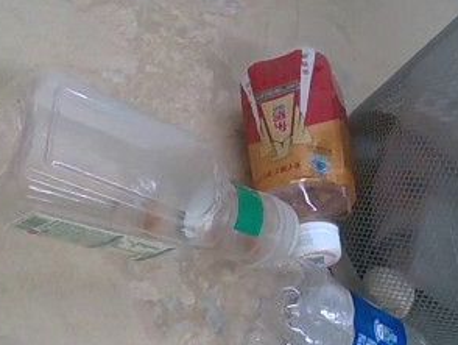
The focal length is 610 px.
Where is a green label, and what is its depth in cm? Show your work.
Position in the image: (251, 206)
Opposite edges: (248, 234), (250, 189)
Size in the image = √((250 - 248)² + (234 - 189)²) = 45 px
Actual size ≈ 2.4 cm
Depth = focal length · actual size / size in the image = 610 · 2.4 / 45 = 32.5 cm
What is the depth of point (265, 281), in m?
0.319
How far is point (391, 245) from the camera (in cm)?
34.9
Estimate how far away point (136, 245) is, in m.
0.268
